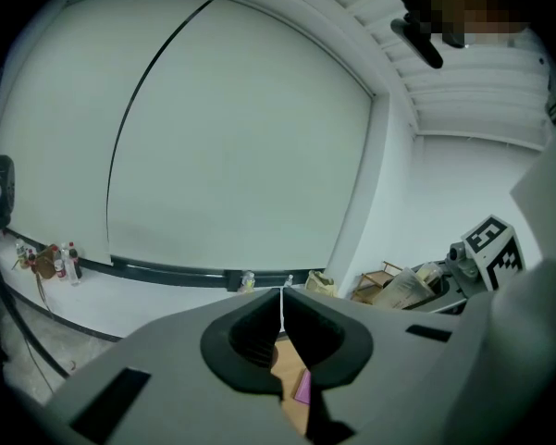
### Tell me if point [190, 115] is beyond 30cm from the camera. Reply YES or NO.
YES

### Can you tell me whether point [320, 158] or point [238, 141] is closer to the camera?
Point [238, 141]

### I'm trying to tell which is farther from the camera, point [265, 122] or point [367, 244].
Point [367, 244]

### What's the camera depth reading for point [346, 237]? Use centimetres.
124.1cm

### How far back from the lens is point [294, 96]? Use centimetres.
74.4cm

